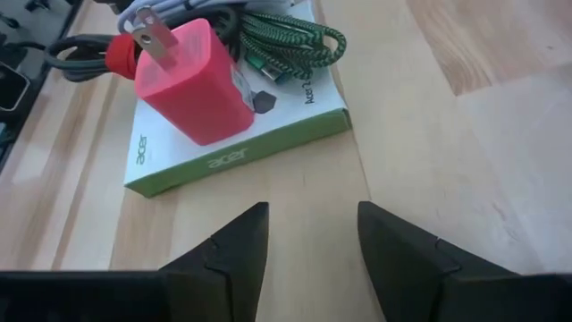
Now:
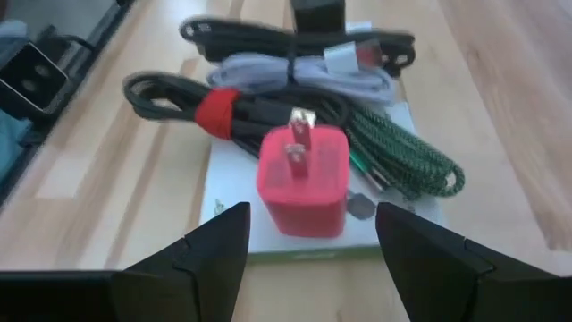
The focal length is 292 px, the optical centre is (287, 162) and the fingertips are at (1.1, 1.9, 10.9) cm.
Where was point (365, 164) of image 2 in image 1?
[263, 63]
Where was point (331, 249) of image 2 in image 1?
[237, 144]
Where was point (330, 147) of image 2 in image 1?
[192, 34]
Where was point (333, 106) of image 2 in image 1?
[227, 19]
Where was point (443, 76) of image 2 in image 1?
out of view
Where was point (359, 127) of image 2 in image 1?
[248, 28]
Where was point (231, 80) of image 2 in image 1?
[137, 24]
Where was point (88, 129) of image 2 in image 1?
[50, 117]
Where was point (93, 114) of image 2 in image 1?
[54, 103]
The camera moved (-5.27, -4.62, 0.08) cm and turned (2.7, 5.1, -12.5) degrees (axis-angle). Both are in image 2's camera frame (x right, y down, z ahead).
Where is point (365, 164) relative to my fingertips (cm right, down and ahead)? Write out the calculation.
Match in image 1: (263, 63)
Lens distortion: small
Without the rotation = (263, 63) rotated by (-2.7, -5.1, 12.5) degrees = (258, 72)
Disparity in x = 258 − 365 = -107 px
Pixels from centre = 258 − 287 = -29 px
Depth = (focal length × move right − pixels from centre × move ahead) ÷ disparity = (292 × (-5.27) − (-29) × 0.08) ÷ (-107) = (-1538.84 − (-2.32)) ÷ (-107) = -1536.52 ÷ (-107) = 14.4 cm
Right of the camera = (x − centre x) × depth ÷ focal length = (365 − 287) × 14.4 ÷ 292 = 3.8 cm
Down from the camera = (y − centre y) × depth ÷ focal length = (164 − 162) × 14.4 ÷ 292 = 0.1 cm
Offset = (right, down, depth) − fingertips = (3.8, 0.1, 14.4) − (1.1, 1.9, 10.9) = (2.7, -1.8, 3.5) cm
Would the fingertips close on that exact spot? no
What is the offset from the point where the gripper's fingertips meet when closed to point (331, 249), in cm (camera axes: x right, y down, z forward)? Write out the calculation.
Match in image 1: (237, 144)
Lens distortion: small
Without the rotation = (237, 144) rotated by (-2.7, -5.1, 12.5) degrees = (214, 144)
Disparity in x = 214 − 331 = -117 px
Pixels from centre = 214 − 287 = -73 px
Depth = (focal length × move right − pixels from centre × move ahead) ÷ disparity = (292 × (-5.27) − (-73) × 0.08) ÷ (-117) = (-1538.84 − (-5.84)) ÷ (-117) = -1533 ÷ (-117) = 13.1 cm
Right of the camera = (x − centre x) × depth ÷ focal length = (331 − 287) × 13.1 ÷ 292 = 2.0 cm
Down from the camera = (y − centre y) × depth ÷ focal length = (249 − 162) × 13.1 ÷ 292 = 3.9 cm
Offset = (right, down, depth) − fingertips = (2.0, 3.9, 13.1) − (1.1, 1.9, 10.9) = (0.9, 2.0, 2.2) cm
Would the fingertips close on that exact spot? no
